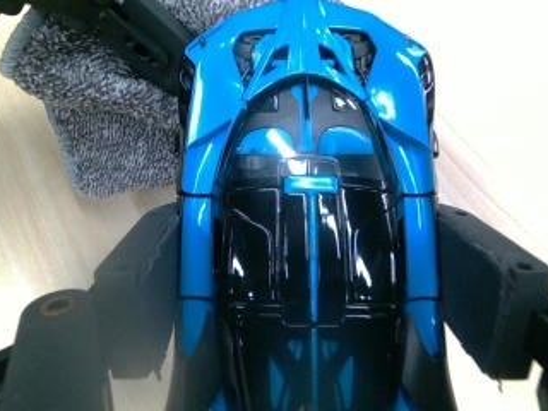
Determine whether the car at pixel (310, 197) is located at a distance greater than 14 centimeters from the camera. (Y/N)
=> N.
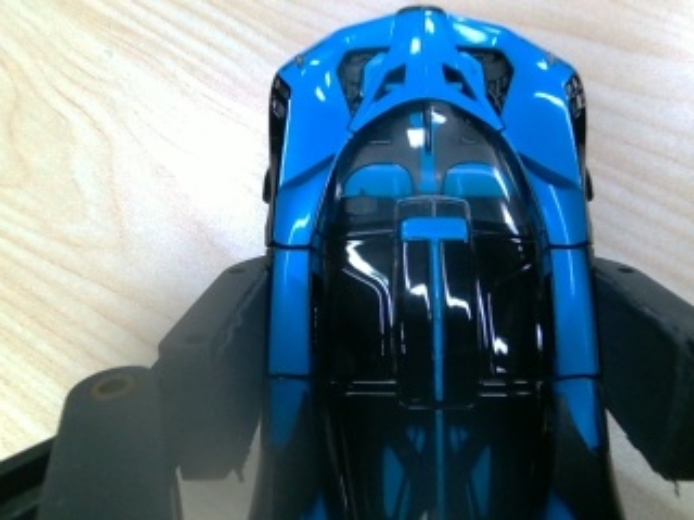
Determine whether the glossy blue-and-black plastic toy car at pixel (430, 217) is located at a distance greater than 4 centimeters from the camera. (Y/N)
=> Y.
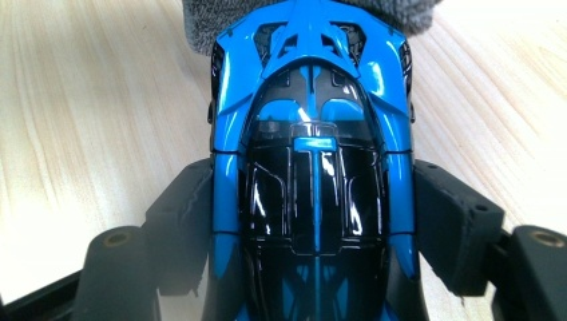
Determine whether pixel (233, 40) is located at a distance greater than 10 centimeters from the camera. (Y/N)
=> N.
